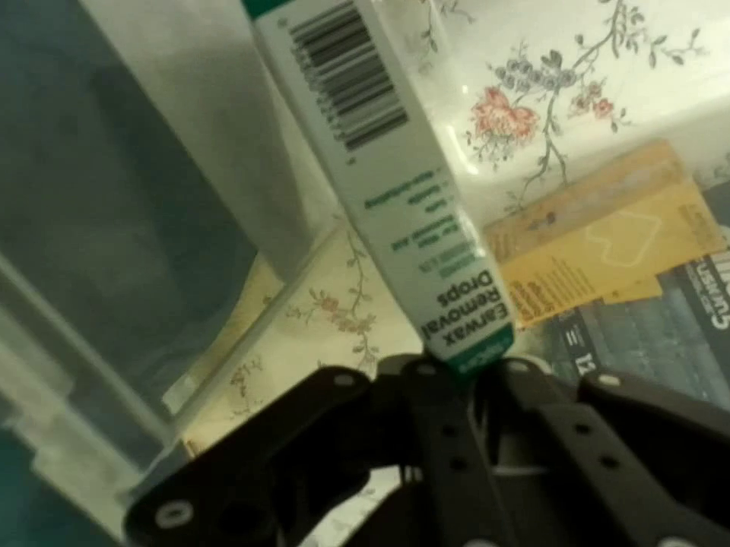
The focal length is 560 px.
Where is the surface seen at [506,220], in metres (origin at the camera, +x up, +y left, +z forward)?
(0.032, -0.085, 0.339)

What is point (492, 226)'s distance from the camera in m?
0.34

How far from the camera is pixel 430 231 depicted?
0.12 m

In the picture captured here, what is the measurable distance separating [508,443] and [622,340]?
229 mm

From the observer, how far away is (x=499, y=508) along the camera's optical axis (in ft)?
0.25

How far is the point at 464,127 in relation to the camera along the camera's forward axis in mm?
318

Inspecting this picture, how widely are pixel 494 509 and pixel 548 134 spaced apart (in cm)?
27.1

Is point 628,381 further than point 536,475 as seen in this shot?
Yes

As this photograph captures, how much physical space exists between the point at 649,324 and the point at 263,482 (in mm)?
283

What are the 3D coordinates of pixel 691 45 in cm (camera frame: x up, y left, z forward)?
(11.0, -15.6, 27.3)

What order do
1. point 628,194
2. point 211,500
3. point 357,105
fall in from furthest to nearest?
point 628,194 → point 357,105 → point 211,500

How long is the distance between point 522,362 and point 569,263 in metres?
0.19

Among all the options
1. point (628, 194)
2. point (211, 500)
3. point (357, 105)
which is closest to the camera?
point (211, 500)

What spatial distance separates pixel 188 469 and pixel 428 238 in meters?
0.07

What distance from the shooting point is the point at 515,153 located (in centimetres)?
32.2

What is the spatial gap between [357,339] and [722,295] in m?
0.23

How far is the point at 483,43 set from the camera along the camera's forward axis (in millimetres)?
292

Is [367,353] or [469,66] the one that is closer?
[469,66]

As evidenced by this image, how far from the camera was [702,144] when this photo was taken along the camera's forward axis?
11.66 inches

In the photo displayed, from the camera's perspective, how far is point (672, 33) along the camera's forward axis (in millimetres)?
272

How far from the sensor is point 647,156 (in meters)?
0.29

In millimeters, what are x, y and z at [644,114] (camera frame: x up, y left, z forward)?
(83, -145, 294)

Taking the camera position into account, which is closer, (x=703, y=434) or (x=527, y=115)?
(x=703, y=434)
